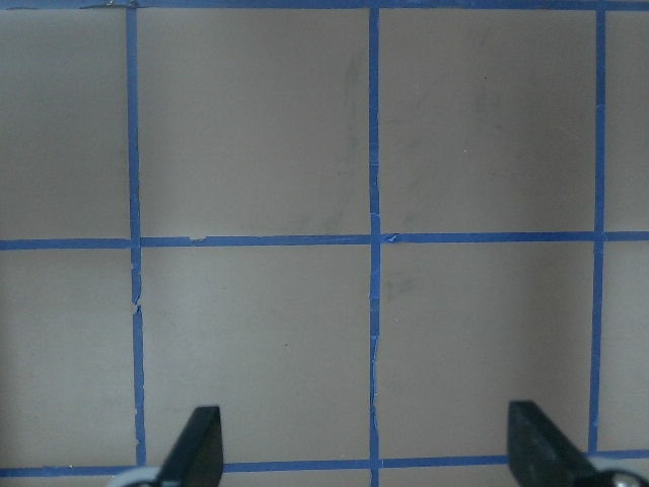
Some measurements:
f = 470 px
Question: Given 38cm, is the surface at (557, 50) nearer the camera than that?
Answer: nope

Question: What distance is the surface at (122, 255) from the camera at?
Answer: Roughly 47.6cm from the viewpoint.

Question: Please tell me the depth of the surface at (571, 285) as seen from the camera.
Answer: Looks like 49.8cm.

Question: What's the camera's distance to the surface at (548, 49)?
Answer: The surface at (548, 49) sits about 48.4cm away.

